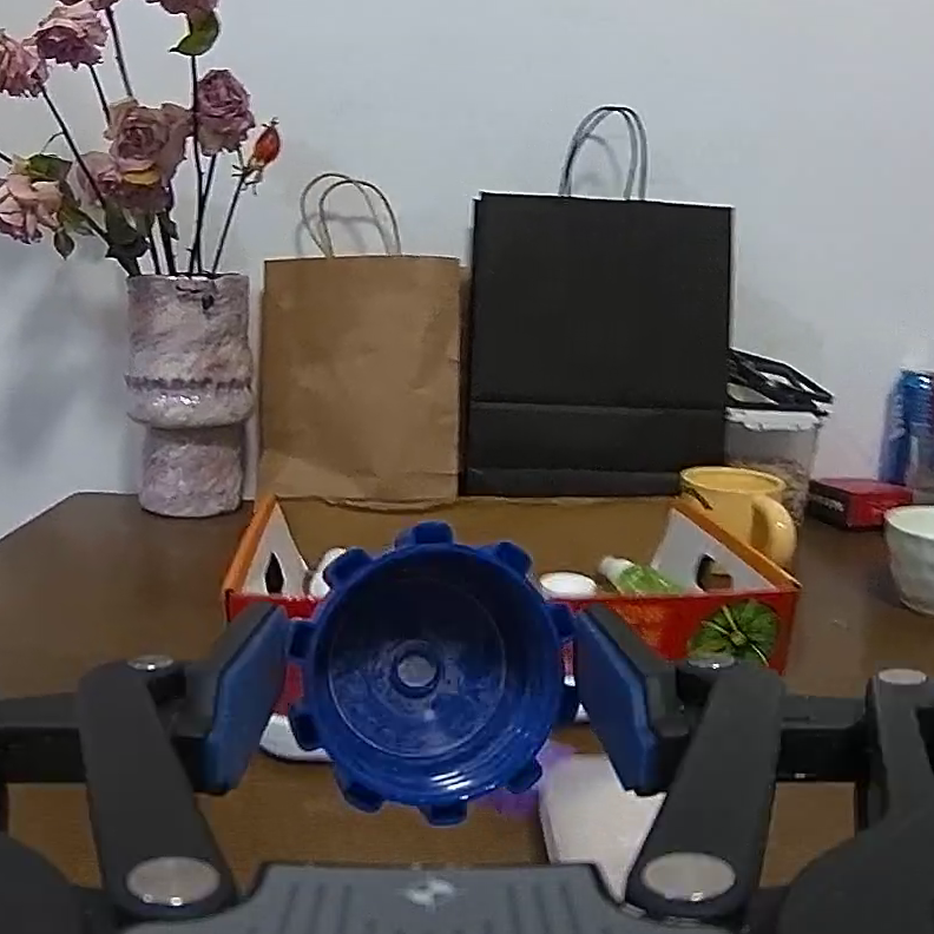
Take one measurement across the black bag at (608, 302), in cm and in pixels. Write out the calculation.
True span ≈ 25.5 cm
Endpoints: (469, 298), (730, 306)
Apparent span = √((730 − 469)² + (306 − 298)²) = 261 px
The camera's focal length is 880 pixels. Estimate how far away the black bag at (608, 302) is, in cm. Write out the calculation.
Distance from the camera = focal length × true span / apparent span = 880 × 25.5 / 261 = 86.0 cm
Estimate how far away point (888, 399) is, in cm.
94.5
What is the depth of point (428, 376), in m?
0.875
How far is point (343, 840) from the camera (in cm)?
35.2
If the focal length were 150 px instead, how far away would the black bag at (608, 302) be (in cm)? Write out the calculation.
Distance from the camera = focal length × true span / apparent span = 150 × 25.5 / 261 = 14.7 cm
